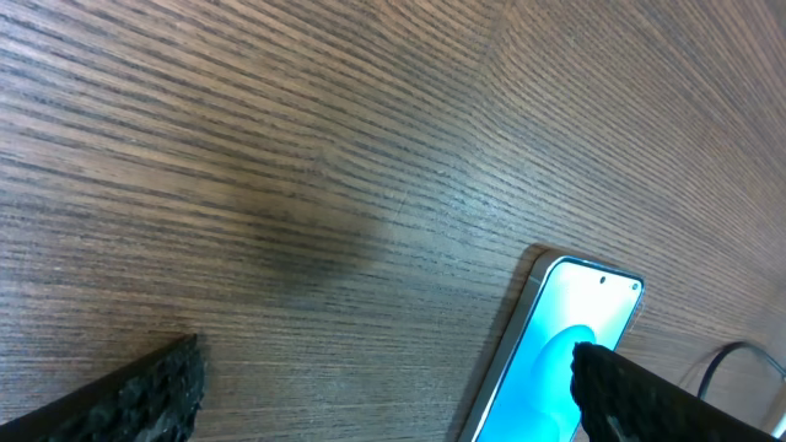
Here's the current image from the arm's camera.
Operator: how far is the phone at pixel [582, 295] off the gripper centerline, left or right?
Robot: 7.5 cm right, more or less.
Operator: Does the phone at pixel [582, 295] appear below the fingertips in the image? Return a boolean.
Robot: False.
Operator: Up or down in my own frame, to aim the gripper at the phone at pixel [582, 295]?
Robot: It's down in the gripper's frame.
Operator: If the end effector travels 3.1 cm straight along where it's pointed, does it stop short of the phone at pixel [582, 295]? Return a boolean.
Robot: true
